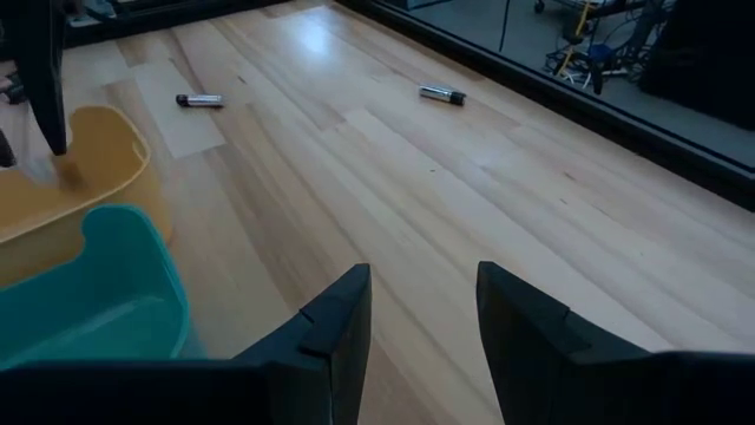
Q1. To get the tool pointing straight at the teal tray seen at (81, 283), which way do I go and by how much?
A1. Left by 153 mm, down by 39 mm

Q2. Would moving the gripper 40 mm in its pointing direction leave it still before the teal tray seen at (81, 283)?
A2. Yes

